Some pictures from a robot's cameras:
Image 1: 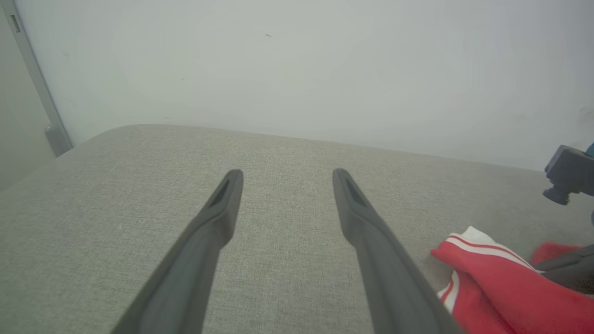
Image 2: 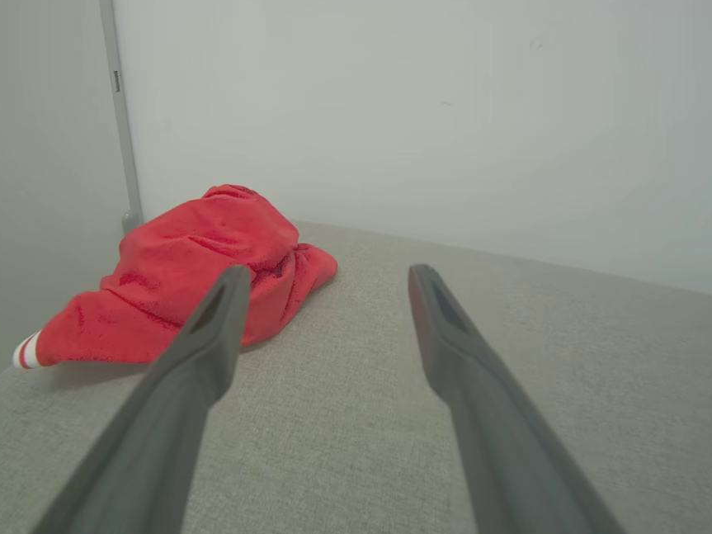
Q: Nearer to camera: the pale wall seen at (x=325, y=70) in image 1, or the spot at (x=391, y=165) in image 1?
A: Should be the spot at (x=391, y=165) in image 1.
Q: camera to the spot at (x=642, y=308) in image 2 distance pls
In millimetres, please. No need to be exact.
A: It's 412 mm away.
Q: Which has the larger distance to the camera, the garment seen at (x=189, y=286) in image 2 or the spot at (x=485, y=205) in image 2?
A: Farther: the spot at (x=485, y=205) in image 2
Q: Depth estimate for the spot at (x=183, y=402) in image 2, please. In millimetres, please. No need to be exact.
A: Around 69 mm.
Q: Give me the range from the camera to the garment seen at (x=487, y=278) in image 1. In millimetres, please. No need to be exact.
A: It's about 165 mm away.
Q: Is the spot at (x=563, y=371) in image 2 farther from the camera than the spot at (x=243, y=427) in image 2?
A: yes
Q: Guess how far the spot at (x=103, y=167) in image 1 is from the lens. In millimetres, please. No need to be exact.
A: Depth: 304 mm.
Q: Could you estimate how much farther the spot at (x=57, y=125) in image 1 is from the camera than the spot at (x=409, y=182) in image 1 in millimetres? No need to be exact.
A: 308 mm, approximately.
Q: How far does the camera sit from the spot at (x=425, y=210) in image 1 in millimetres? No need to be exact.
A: It's roughly 283 mm from the lens.
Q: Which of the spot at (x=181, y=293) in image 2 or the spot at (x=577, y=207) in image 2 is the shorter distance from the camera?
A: The closer one is the spot at (x=181, y=293) in image 2.
